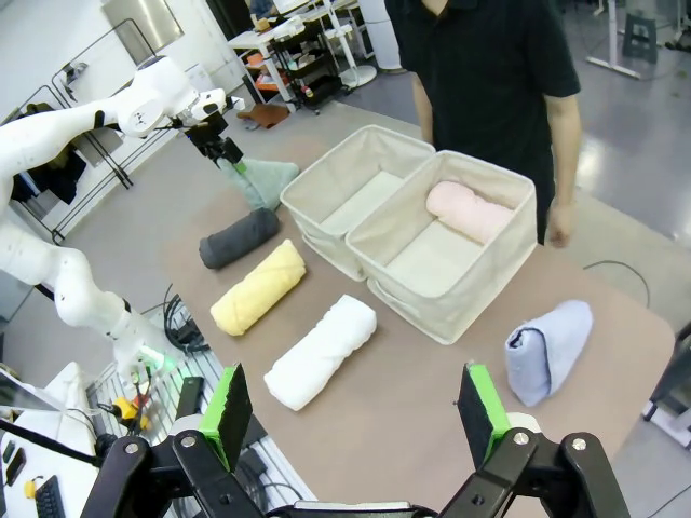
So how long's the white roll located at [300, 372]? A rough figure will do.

Measured end to end, the white roll located at [300, 372] is approximately 21 centimeters.

